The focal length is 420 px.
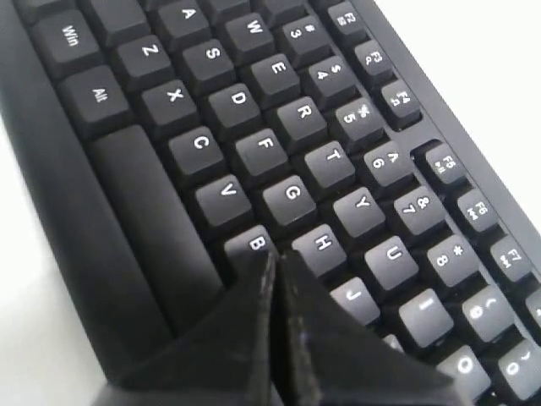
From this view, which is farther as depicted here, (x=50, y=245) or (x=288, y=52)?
(x=288, y=52)

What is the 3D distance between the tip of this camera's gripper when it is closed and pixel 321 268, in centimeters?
2.0

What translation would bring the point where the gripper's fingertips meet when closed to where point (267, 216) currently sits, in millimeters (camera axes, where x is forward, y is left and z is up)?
(14, 2, 24)

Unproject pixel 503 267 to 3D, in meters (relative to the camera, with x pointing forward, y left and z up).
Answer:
(0.140, -0.078, -0.027)

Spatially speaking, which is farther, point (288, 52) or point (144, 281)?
point (288, 52)

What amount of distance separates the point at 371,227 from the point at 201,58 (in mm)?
82

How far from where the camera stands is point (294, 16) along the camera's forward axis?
16.2cm

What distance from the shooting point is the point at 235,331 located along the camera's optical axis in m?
0.073

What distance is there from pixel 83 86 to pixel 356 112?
0.093m

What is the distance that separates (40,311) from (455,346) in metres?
0.129

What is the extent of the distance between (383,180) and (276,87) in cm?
5.0

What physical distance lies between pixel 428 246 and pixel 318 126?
55mm

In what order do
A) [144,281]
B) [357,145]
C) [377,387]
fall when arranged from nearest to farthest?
[377,387]
[144,281]
[357,145]

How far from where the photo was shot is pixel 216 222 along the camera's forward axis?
0.130 m

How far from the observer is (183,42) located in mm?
148

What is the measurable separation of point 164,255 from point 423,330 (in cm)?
8.3

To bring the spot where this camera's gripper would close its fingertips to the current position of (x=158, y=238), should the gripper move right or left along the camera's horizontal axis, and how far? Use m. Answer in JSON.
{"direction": "left", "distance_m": 0.035}

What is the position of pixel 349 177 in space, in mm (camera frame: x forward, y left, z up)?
(143, -27, 3)

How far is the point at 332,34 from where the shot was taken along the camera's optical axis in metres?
0.162

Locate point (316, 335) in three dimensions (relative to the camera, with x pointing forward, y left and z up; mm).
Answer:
(72, -8, -26)

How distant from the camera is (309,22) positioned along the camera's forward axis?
0.525 feet

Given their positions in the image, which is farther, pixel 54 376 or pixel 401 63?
pixel 401 63

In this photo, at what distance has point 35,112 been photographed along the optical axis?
0.135m

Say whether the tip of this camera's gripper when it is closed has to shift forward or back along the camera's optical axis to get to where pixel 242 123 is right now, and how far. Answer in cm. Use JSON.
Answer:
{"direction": "forward", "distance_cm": 2.2}

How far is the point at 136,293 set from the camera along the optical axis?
123mm

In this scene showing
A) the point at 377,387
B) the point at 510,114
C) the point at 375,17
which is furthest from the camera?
the point at 510,114

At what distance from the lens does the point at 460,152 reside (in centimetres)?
15.6
